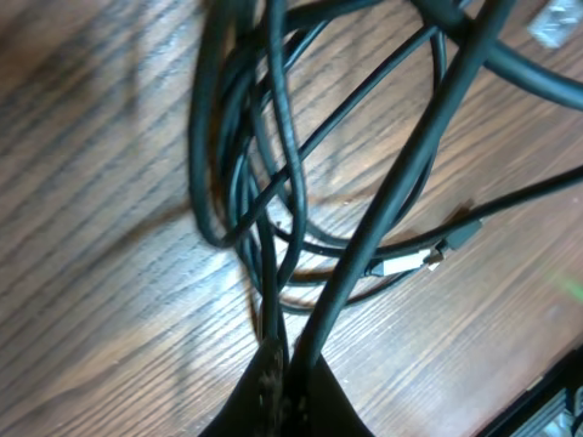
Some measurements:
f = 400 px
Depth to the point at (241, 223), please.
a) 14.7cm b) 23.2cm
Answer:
a) 14.7cm
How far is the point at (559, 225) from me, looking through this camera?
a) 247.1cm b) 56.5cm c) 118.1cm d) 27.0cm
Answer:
d) 27.0cm
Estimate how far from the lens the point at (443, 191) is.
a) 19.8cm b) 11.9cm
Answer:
a) 19.8cm
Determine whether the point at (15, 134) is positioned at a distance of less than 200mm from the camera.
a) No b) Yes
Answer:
b) Yes
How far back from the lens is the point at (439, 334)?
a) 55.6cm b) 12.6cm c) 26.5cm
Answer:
c) 26.5cm
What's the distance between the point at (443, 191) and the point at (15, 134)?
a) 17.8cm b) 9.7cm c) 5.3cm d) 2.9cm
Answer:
a) 17.8cm
